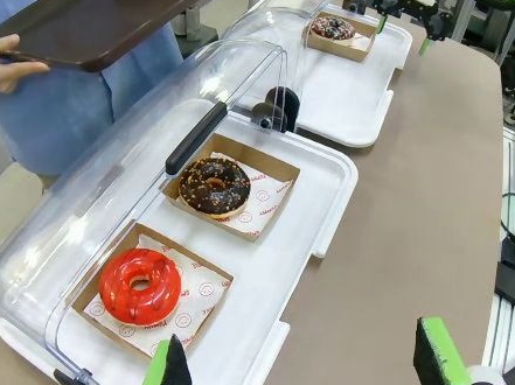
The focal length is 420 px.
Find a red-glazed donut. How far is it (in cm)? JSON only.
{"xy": [144, 307], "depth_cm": 42.4}
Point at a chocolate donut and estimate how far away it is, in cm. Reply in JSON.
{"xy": [214, 184], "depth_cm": 54.3}
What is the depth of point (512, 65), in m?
2.165
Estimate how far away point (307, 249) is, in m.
0.527
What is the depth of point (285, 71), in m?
0.546
